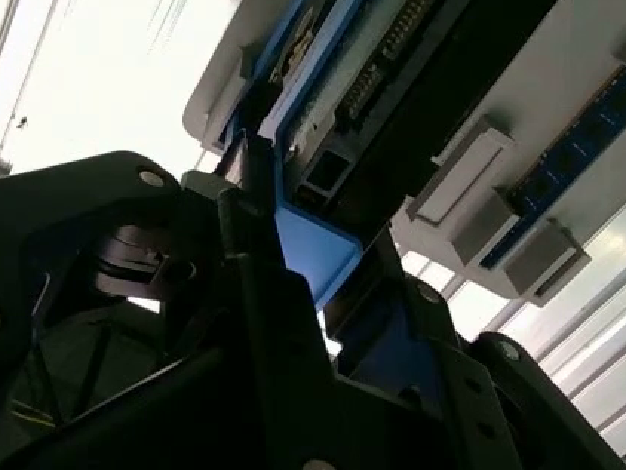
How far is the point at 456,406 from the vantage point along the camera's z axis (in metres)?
0.089

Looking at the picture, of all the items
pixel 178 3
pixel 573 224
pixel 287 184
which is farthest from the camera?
pixel 573 224

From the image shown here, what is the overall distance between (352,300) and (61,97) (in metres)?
0.193

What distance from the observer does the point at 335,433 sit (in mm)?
71

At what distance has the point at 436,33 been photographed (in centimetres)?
10.3

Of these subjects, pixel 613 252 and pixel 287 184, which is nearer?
pixel 287 184

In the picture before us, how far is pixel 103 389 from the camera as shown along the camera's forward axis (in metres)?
1.369

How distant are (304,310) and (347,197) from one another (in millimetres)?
36

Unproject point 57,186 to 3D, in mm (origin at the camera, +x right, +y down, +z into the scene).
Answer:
(-40, -8, 90)

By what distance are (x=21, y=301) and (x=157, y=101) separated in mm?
214

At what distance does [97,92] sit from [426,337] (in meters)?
0.212

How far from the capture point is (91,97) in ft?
0.864

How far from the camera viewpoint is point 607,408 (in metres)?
0.393

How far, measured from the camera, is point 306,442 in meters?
0.067

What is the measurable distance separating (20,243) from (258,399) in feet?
0.124

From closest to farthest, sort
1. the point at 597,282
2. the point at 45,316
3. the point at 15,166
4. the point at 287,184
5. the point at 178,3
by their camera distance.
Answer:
the point at 45,316 < the point at 287,184 < the point at 178,3 < the point at 15,166 < the point at 597,282

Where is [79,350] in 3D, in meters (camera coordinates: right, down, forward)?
(-0.524, 0.260, 1.282)

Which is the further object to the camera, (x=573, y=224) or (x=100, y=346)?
(x=100, y=346)

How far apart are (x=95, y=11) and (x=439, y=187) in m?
0.173

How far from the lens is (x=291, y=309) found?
88mm

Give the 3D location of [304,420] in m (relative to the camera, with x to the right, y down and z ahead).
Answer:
(-0.001, 0.022, 0.070)

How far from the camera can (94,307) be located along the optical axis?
0.330ft

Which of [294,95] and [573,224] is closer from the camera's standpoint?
[294,95]
